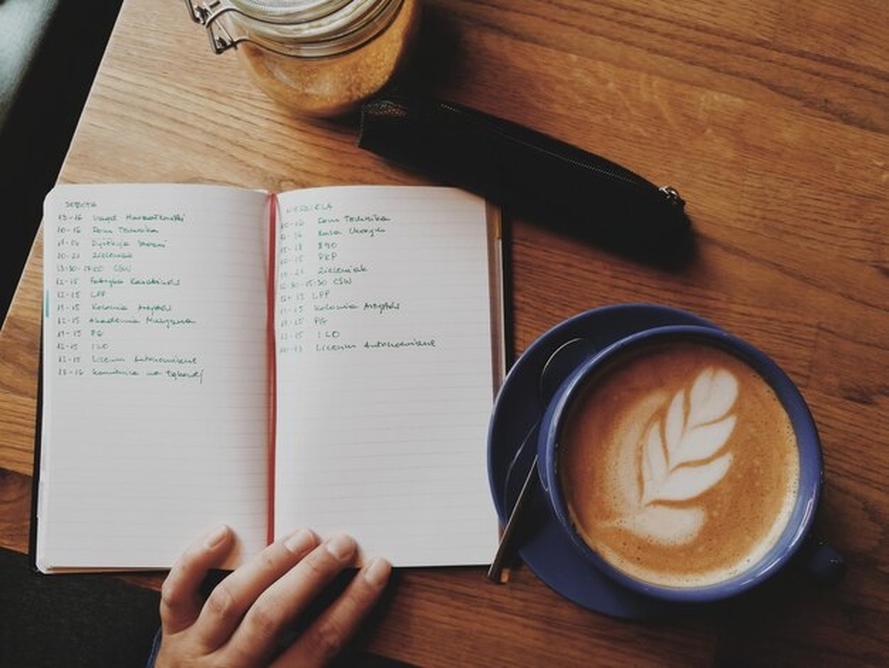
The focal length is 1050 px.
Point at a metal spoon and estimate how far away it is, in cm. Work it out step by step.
Location: (530, 483)
Opposite edges: (493, 580), (573, 338)
Apparent span = √((573 - 493)² + (580 - 338)²) = 255 px
Actual span ≈ 13.4 cm
Depth = focal length × actual span / apparent span = 1050 × 13.4 / 255 = 55.2 cm
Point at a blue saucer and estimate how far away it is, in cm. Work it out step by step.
Location: (524, 418)
Opposite edges: (558, 591), (570, 319)
Apparent span = √((570 - 558)² + (591 - 319)²) = 272 px
Actual span ≈ 14.4 cm
Depth = focal length × actual span / apparent span = 1050 × 14.4 / 272 = 55.6 cm
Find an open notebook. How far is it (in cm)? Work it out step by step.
Location: (266, 373)
Opposite edges: (44, 385), (500, 356)
Apparent span = √((500 - 44)² + (385 - 356)²) = 457 px
Actual span ≈ 25.1 cm
Depth = focal length × actual span / apparent span = 1050 × 25.1 / 457 = 57.7 cm
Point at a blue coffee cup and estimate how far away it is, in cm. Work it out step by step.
Location: (805, 488)
Opposite edges: (561, 385), (842, 562)
Apparent span = √((842 - 561)² + (562 - 385)²) = 332 px
Actual span ≈ 15.5 cm
Depth = focal length × actual span / apparent span = 1050 × 15.5 / 332 = 49.0 cm
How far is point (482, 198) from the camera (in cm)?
58.9
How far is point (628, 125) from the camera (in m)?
0.59
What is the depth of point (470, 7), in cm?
59.5
